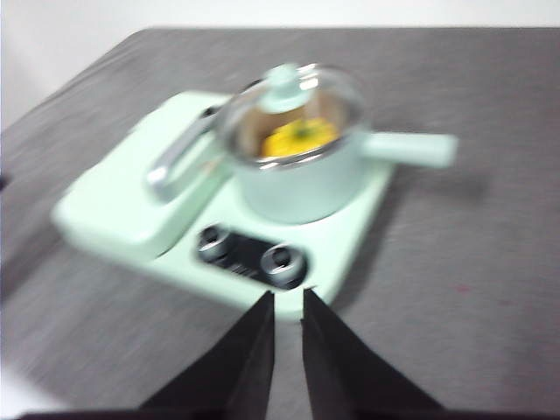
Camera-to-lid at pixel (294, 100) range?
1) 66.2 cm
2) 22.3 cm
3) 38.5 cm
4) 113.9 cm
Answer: 3
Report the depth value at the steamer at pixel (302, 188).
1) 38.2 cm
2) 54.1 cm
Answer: 1
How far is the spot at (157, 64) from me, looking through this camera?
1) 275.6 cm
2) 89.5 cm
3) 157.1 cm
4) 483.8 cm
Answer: 2
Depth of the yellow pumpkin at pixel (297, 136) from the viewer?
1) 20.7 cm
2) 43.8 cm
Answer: 2
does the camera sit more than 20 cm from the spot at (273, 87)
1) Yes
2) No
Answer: 1
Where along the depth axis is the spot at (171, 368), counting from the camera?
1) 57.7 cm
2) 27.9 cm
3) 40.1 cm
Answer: 3
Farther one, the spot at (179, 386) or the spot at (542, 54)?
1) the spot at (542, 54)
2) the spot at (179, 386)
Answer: 1
